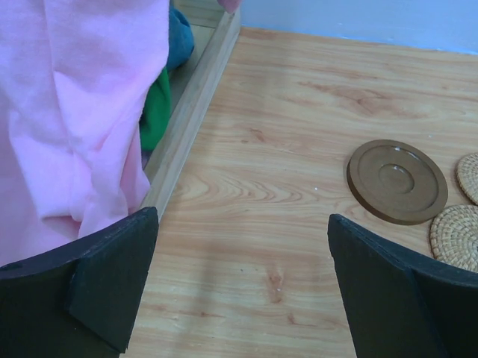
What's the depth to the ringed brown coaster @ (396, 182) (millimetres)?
328 millimetres.
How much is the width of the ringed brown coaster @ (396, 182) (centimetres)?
10.9 centimetres.
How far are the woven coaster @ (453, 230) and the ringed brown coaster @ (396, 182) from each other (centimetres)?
7.3 centimetres.
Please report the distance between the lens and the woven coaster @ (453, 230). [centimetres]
29.8 centimetres.
